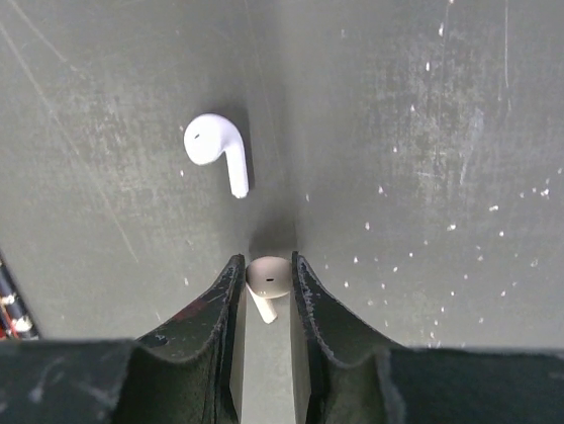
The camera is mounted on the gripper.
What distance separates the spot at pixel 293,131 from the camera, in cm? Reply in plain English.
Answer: The camera is separated from the spot at pixel 293,131 by 13.6 cm.
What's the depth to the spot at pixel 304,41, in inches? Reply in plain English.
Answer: The spot at pixel 304,41 lies at roughly 4.9 in from the camera.
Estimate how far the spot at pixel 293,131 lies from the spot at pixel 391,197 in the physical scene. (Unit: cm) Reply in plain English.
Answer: Going straight from the spot at pixel 391,197 to the spot at pixel 293,131 covers 4.3 cm.
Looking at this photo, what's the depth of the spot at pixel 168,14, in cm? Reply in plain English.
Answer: Measured from the camera, the spot at pixel 168,14 is 12.3 cm away.
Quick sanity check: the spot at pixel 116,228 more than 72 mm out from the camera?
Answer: Yes.
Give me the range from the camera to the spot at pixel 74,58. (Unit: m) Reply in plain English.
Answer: Seen from the camera, the spot at pixel 74,58 lies at a depth of 0.131 m.
